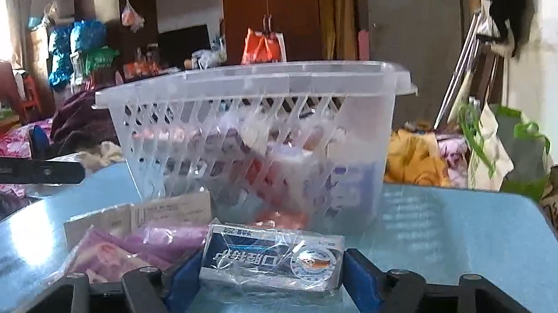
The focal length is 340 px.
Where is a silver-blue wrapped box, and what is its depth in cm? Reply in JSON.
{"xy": [274, 261], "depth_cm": 12.2}
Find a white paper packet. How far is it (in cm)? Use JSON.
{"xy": [161, 211], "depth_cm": 25.1}
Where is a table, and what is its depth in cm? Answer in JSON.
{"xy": [457, 235], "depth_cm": 24.4}
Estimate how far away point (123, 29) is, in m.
2.831
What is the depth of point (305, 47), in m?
2.317
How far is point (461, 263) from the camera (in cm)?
21.1
